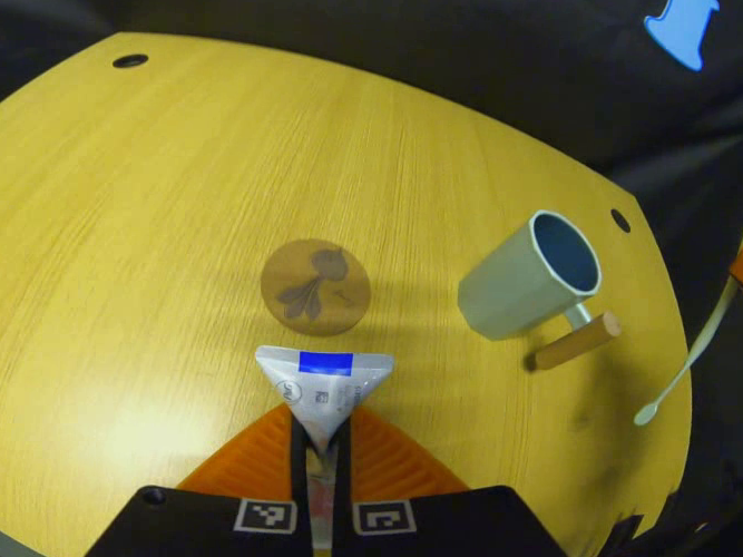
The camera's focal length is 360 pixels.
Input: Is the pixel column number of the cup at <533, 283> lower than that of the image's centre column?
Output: no
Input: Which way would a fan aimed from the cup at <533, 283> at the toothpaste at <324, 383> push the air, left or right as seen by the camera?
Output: left
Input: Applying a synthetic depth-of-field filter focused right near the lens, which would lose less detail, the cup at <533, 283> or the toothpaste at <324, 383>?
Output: the toothpaste
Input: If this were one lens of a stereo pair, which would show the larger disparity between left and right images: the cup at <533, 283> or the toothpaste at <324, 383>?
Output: the toothpaste
